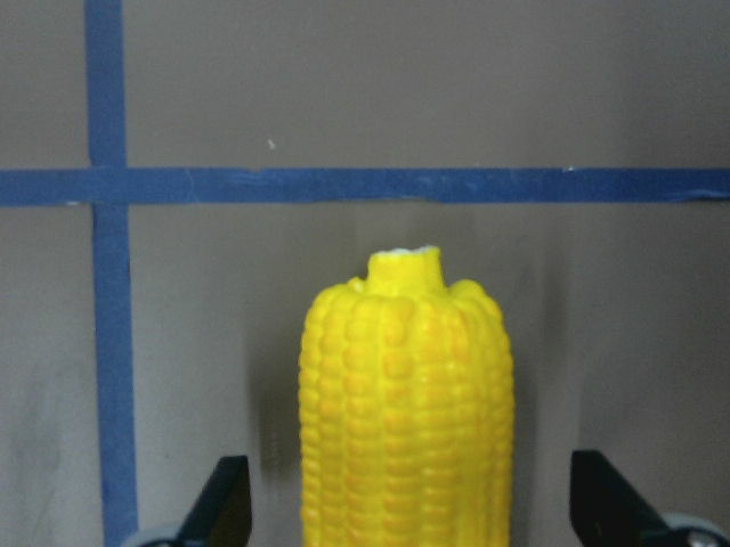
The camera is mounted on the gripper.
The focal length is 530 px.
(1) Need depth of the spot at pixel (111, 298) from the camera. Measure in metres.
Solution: 0.148
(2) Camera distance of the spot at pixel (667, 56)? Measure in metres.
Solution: 0.152
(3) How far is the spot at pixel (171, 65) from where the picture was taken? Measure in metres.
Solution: 0.145
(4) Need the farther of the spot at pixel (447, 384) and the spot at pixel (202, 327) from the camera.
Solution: spot at pixel (202, 327)
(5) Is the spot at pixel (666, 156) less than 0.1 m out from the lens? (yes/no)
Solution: no
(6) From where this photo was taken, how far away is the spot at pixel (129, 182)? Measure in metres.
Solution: 0.146
